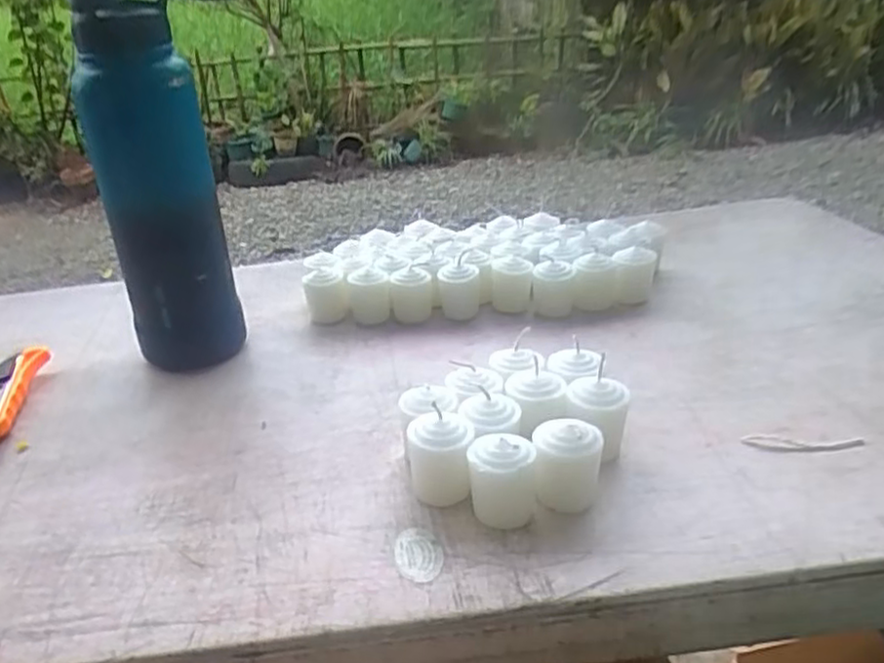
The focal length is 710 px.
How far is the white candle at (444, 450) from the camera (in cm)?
42.4
